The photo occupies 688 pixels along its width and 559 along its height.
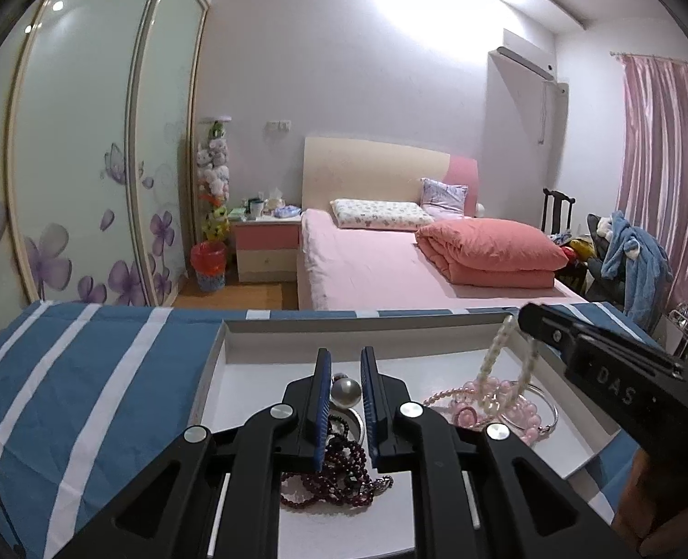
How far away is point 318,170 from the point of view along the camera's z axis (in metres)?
2.000

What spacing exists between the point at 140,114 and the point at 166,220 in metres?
0.732

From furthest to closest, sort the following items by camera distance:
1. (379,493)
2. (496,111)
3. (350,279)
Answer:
(496,111)
(350,279)
(379,493)

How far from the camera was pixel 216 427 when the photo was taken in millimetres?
177

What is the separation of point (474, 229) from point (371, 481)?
1.283 metres

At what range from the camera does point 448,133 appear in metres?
2.083

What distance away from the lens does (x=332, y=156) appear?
198.0 centimetres

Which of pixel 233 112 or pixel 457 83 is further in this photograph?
pixel 457 83

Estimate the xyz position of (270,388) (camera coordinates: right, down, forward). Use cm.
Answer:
(-6.3, 9.3, 22.4)

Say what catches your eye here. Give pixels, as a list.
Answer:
- pearl strand (495, 355)

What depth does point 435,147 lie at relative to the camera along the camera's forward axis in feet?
6.956

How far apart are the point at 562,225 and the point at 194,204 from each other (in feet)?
11.006

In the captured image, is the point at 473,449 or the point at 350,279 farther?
the point at 350,279

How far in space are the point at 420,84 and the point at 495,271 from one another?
1748 millimetres

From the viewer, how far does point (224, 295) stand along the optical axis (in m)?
1.806

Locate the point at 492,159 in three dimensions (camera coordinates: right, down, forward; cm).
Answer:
(140.1, -114.2, 223.3)

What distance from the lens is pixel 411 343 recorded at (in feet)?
0.936

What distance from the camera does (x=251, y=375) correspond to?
23.6 centimetres
